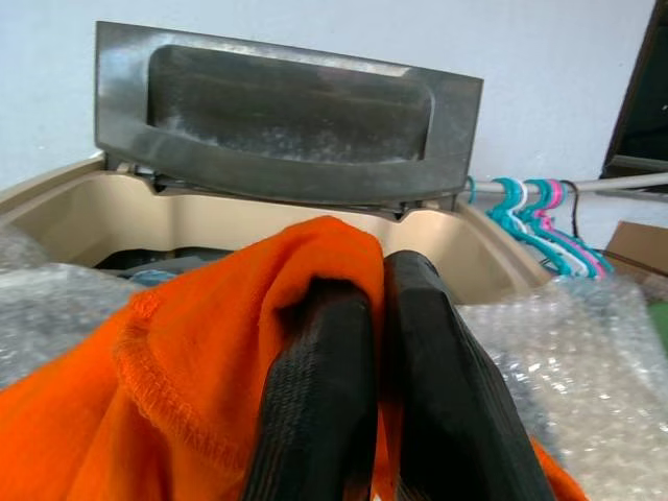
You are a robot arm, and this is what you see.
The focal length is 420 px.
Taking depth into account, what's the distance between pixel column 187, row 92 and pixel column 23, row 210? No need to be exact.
21 cm
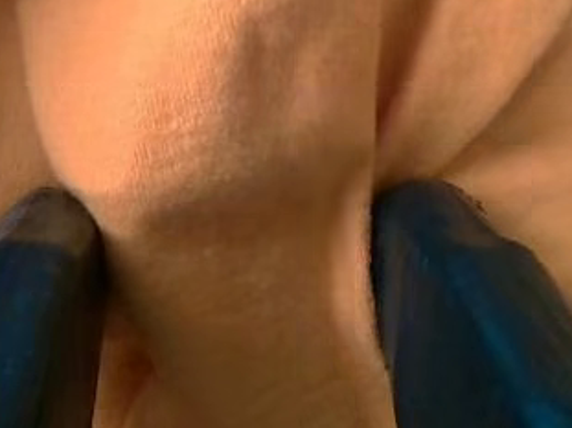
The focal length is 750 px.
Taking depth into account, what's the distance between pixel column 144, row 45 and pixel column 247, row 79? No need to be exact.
1 cm
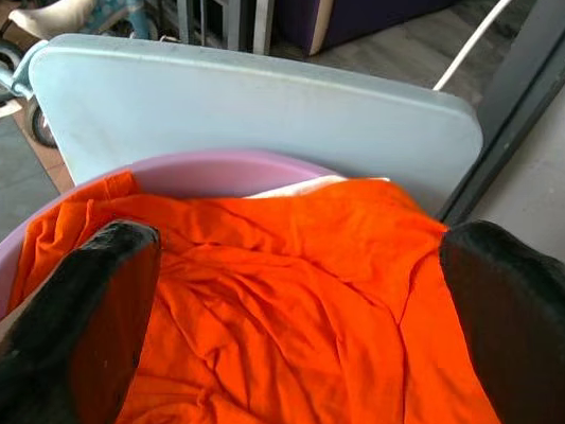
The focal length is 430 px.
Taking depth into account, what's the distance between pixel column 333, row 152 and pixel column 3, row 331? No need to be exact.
31 cm
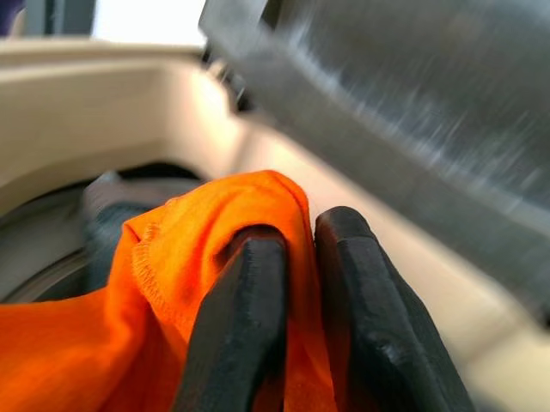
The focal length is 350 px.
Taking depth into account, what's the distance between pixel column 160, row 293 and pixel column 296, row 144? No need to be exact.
20 cm
